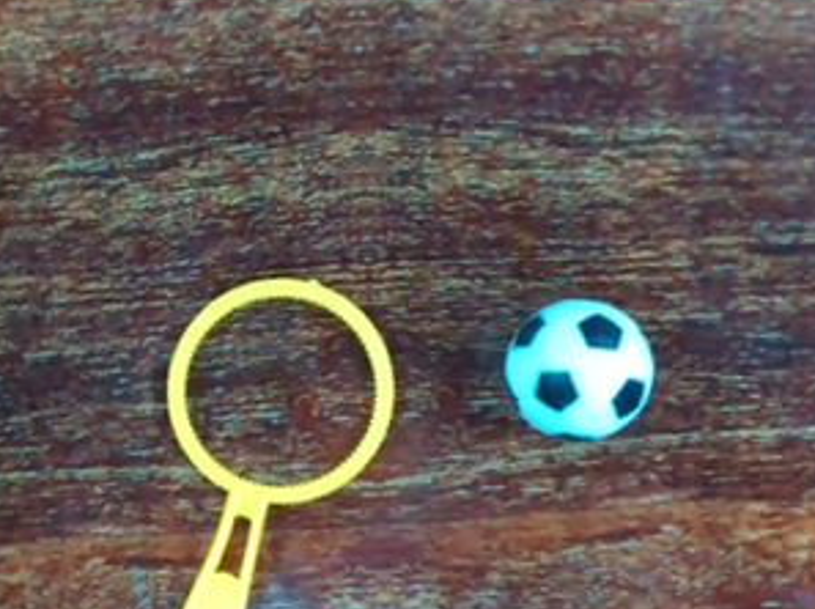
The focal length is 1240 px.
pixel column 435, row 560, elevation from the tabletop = 0 in
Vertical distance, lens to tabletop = 13 in
